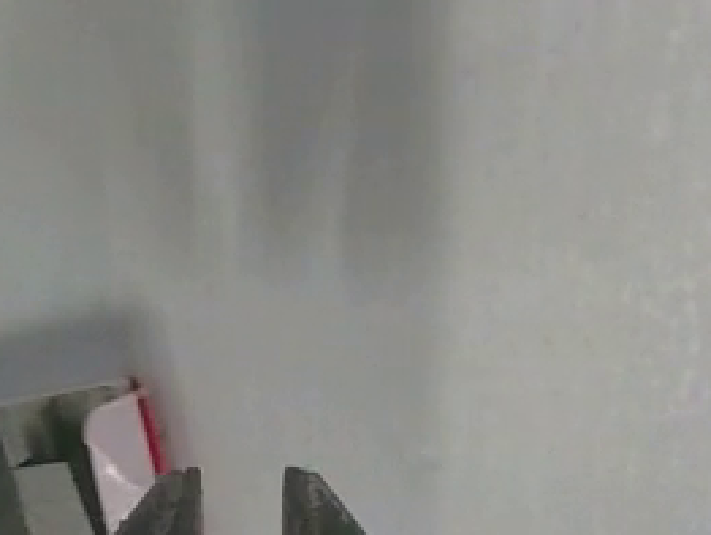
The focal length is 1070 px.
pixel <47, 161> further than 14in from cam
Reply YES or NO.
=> NO.
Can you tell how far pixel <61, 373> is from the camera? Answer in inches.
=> Roughly 7in.
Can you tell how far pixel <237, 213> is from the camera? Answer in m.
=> Roughly 0.16m.
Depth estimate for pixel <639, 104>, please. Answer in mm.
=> Roughly 150mm.
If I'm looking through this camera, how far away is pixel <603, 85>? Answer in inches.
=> Roughly 6in.
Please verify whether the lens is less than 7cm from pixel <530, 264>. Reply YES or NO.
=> NO.
